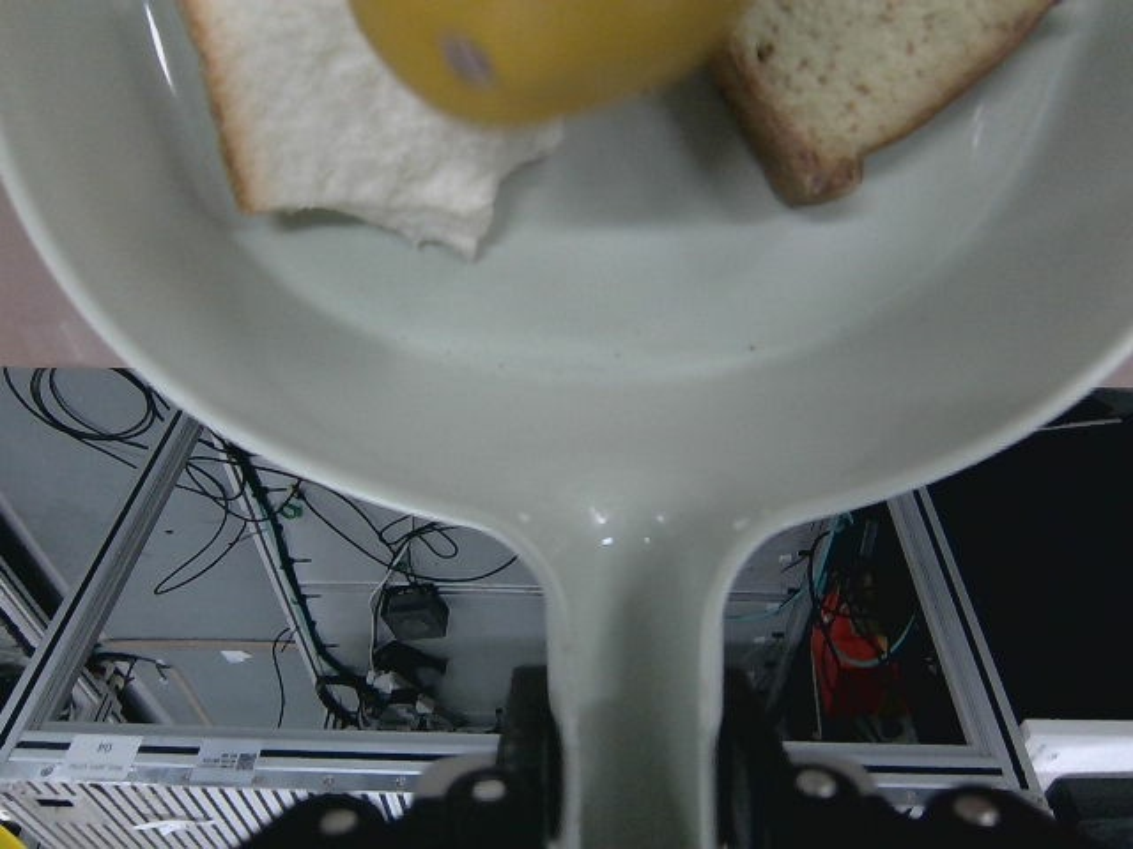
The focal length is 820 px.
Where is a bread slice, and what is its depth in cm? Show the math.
Position in the image: (321, 128)
Endpoints: (208, 88), (539, 156)
Size in the image = sqrt((539 - 208)**2 + (156 - 88)**2) = 338 px
Actual size ~ 6.9 cm
Depth = focal length * actual size / size in the image = 820 * 6.9 / 338 = 16.7 cm
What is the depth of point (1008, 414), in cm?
14.0
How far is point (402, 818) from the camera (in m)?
0.113
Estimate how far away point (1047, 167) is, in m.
0.171
